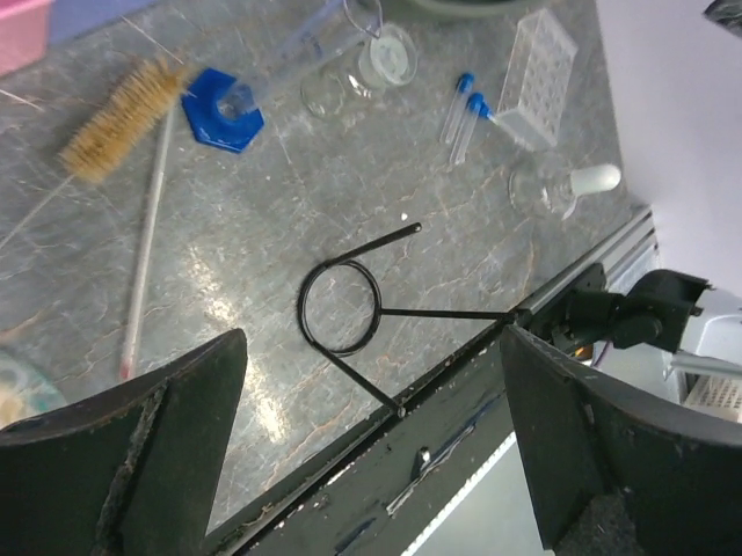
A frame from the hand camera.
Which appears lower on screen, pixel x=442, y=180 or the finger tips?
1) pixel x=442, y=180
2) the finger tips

2) the finger tips

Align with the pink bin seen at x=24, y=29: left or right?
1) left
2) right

1) left

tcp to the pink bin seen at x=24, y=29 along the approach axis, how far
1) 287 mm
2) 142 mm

2) 142 mm

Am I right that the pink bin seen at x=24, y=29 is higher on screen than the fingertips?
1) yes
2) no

1) yes

